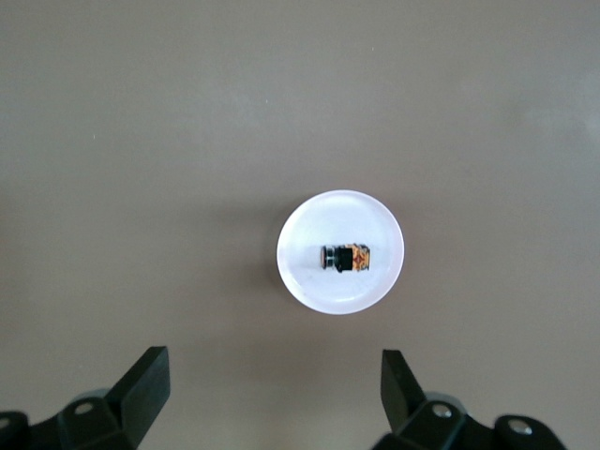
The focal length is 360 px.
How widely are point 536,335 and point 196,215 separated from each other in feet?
1.89

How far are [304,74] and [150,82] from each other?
20.7 centimetres

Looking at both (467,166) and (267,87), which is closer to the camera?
(267,87)

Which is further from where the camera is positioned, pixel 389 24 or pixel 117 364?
pixel 117 364

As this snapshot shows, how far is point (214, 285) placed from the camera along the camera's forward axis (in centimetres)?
54.3

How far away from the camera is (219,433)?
590 mm

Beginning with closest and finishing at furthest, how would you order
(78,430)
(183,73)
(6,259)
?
(78,430)
(183,73)
(6,259)

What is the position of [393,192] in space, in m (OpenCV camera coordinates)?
(0.133, -0.050, 0.531)

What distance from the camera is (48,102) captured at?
48.1 cm

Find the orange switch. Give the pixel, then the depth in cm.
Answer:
[344, 257], 51.3 cm

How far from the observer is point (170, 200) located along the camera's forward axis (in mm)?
515

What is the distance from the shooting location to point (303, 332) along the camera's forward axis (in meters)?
0.57

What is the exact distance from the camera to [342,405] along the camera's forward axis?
59.4 cm

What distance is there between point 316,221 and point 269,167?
0.10 m

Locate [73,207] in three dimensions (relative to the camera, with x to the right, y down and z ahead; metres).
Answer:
(-0.324, -0.027, 0.509)

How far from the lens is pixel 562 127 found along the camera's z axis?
1.727ft

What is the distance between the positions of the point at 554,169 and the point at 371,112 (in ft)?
0.96

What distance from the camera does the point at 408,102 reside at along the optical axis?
0.51m
